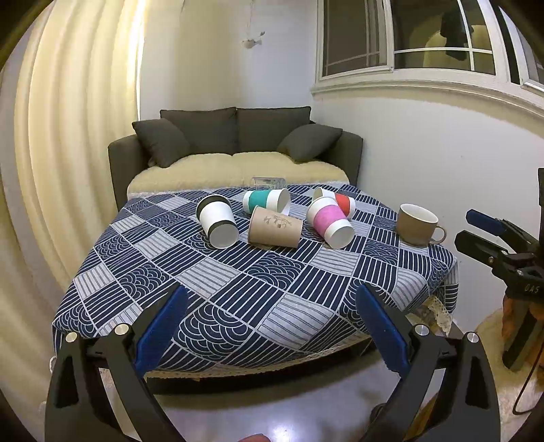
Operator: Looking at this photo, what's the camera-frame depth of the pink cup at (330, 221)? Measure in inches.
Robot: 14.6 in
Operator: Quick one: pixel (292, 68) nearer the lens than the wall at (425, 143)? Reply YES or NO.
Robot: NO
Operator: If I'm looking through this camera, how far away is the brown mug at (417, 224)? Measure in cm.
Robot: 36.7 cm
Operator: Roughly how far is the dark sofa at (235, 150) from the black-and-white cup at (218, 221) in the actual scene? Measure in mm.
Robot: 1156 mm
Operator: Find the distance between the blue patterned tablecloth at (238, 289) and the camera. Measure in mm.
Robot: 279 mm
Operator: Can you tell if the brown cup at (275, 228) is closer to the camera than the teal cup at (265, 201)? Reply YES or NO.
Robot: YES
